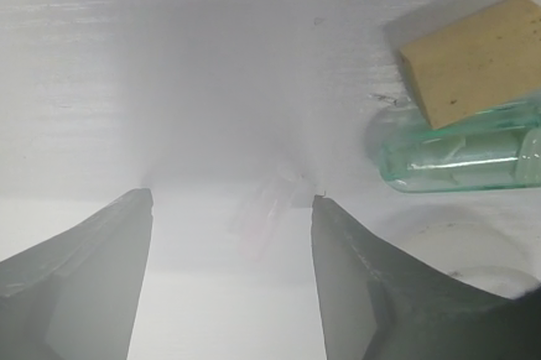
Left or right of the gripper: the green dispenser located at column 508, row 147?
right
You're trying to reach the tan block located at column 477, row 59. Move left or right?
right
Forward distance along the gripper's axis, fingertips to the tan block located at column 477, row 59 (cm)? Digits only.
1.1
